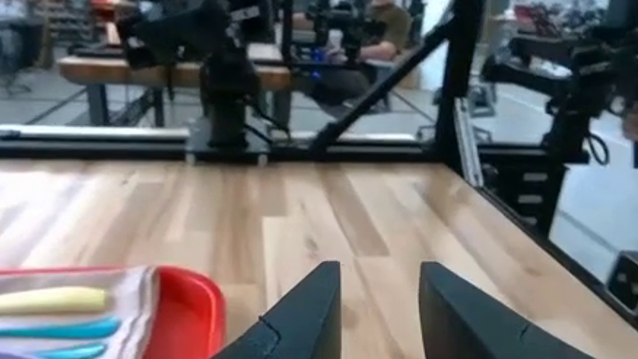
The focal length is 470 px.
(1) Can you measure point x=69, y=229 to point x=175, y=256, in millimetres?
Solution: 134 mm
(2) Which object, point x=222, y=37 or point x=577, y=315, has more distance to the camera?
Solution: point x=222, y=37
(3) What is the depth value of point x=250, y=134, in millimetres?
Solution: 793 mm
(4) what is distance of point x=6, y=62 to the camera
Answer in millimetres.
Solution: 4573 mm
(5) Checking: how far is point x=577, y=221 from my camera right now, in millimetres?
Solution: 2751 mm
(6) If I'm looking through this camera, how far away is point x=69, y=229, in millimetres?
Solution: 520 mm
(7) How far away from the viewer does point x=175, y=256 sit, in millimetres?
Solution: 480 mm
